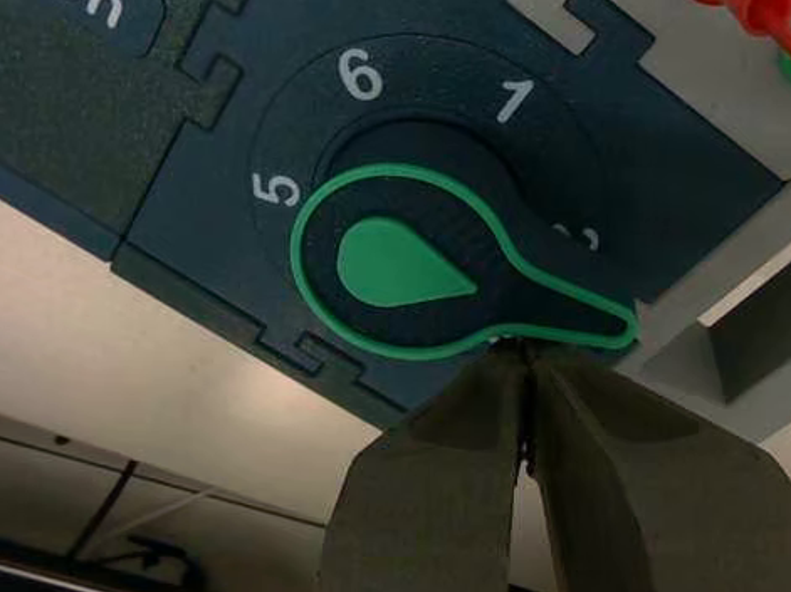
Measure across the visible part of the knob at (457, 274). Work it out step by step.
Real span: about 3.9 cm
Edges: (379, 353), (526, 206)
Span in the image = sqrt((526 - 379)^2 + (353 - 206)^2) = 208 px
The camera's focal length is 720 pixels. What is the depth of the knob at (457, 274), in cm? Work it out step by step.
Distance = focal length * real span / span in the image = 720 * 3.9 / 208 = 13.5 cm
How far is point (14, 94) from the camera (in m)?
0.142
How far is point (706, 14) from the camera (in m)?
0.118
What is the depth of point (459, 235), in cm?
12.2
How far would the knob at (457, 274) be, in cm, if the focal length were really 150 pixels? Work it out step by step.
Distance = focal length * real span / span in the image = 150 * 3.9 / 208 = 2.8 cm
